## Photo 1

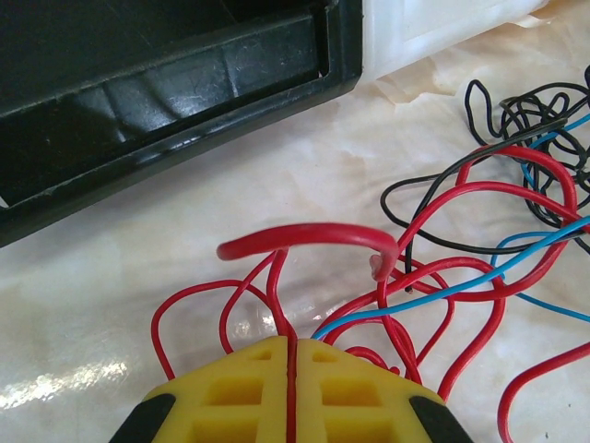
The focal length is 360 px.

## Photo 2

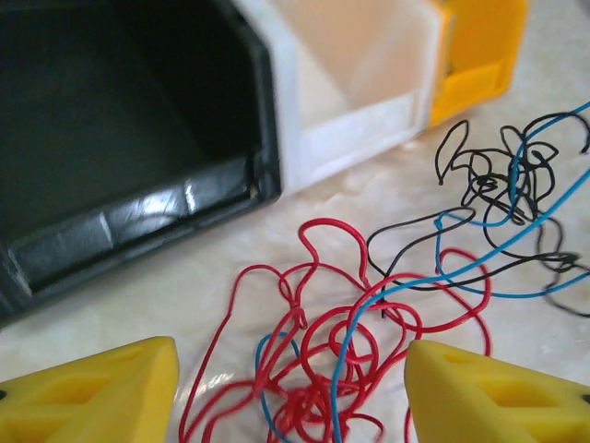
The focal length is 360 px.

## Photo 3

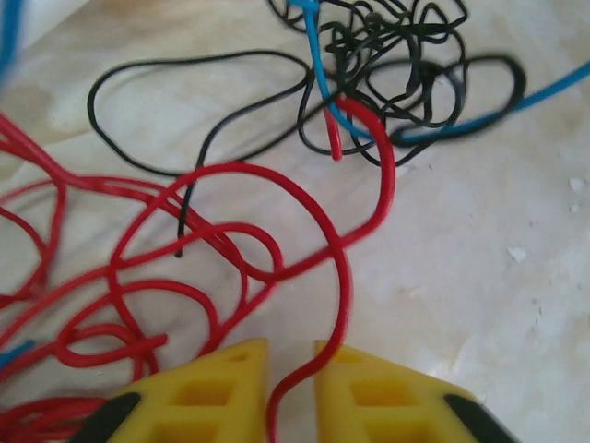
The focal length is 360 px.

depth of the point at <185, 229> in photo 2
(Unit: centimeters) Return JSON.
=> {"result_cm": 14.5}
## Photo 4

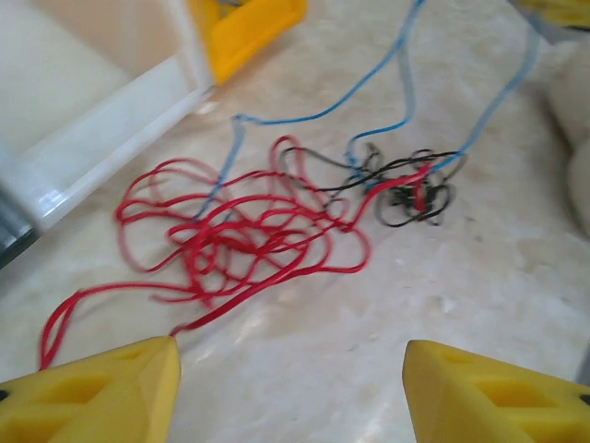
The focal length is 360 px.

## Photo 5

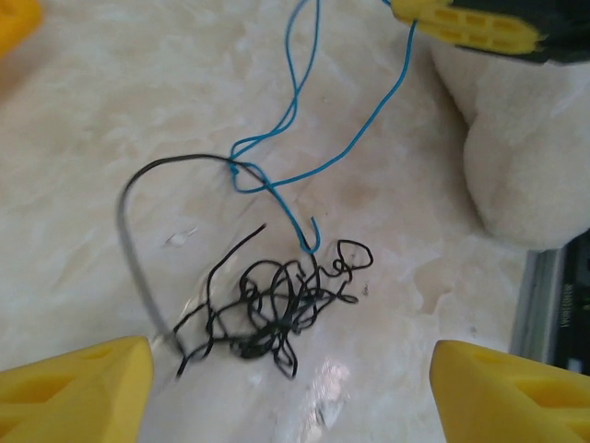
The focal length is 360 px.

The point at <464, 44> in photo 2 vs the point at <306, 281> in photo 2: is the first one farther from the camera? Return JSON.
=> {"result": true}
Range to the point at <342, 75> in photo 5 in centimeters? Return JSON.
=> {"result_cm": 28.7}
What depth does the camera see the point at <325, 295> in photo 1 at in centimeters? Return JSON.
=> {"result_cm": 12.5}
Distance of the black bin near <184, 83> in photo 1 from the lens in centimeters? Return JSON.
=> {"result_cm": 9.0}
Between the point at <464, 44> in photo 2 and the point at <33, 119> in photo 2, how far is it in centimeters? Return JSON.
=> {"result_cm": 31.2}
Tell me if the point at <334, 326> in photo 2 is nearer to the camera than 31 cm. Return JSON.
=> {"result": true}
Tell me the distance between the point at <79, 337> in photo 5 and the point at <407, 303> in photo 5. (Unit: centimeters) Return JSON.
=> {"result_cm": 17.9}
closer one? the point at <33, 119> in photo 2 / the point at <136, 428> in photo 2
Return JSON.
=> {"result": "point at <136, 428> in photo 2"}
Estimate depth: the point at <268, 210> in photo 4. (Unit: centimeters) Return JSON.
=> {"result_cm": 22.0}
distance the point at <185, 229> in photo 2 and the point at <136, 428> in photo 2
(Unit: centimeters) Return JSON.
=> {"result_cm": 8.4}
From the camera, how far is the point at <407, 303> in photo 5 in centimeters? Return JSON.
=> {"result_cm": 22.7}
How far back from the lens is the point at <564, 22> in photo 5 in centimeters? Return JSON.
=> {"result_cm": 12.3}
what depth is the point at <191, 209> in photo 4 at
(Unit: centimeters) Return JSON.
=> {"result_cm": 20.6}
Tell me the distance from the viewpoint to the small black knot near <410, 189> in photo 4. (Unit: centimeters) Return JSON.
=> {"result_cm": 25.8}
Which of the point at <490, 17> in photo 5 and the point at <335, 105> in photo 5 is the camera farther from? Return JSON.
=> {"result": "point at <335, 105> in photo 5"}
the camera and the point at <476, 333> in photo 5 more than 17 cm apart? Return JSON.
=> {"result": true}
